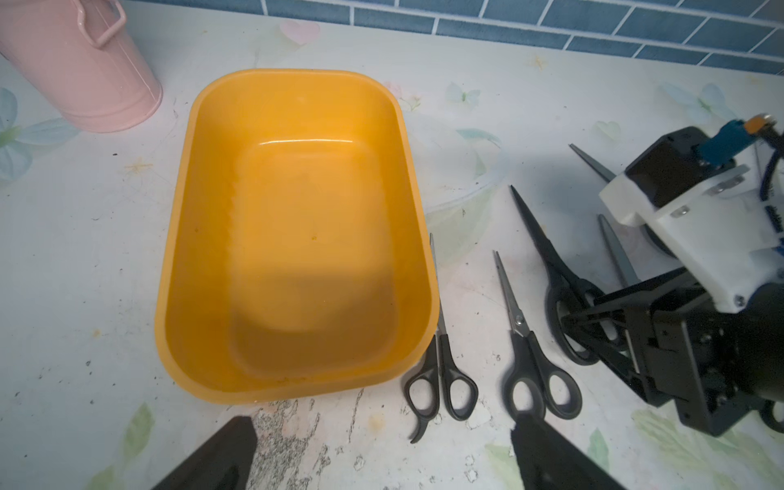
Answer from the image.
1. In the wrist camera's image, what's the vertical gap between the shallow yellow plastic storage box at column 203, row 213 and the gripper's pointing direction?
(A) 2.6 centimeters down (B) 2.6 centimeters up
(B) 2.6 centimeters up
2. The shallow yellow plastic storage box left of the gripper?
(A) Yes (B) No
(A) Yes
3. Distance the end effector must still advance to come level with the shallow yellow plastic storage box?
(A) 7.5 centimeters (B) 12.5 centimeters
(B) 12.5 centimeters
